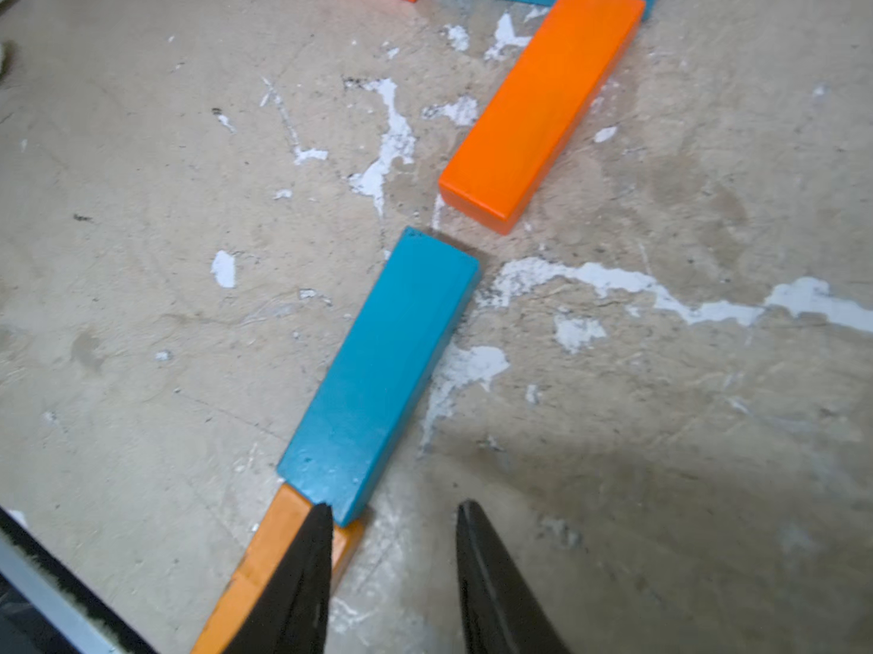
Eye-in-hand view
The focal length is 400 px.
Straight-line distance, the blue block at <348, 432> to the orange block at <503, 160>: 10.0cm.
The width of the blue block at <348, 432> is 3.0cm.
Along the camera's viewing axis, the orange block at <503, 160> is 13.9cm out.
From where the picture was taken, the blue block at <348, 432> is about 12.9cm away.
